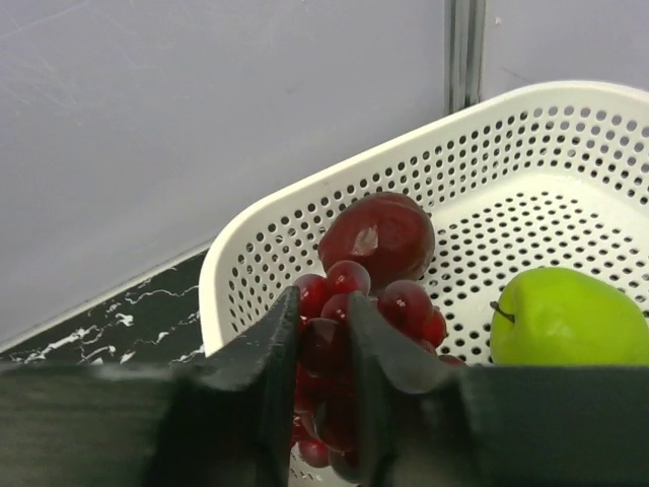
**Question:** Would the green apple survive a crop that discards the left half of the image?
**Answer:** yes

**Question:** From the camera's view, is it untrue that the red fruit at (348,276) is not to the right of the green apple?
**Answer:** no

